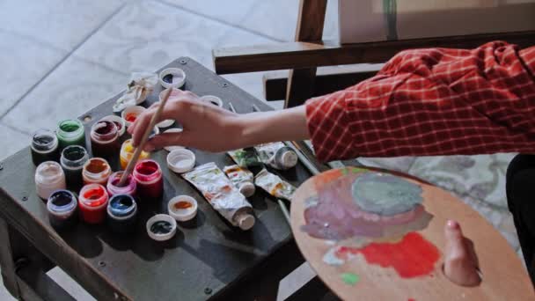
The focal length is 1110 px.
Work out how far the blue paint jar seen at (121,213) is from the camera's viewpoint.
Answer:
54.3 in
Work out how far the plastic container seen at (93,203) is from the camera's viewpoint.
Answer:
54.9 in
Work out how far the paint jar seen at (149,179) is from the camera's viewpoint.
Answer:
56.3 in
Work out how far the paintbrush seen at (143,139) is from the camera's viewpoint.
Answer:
51.3 in
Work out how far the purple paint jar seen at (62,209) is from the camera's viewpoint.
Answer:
54.8 in
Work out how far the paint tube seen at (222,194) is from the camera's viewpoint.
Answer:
56.2 in
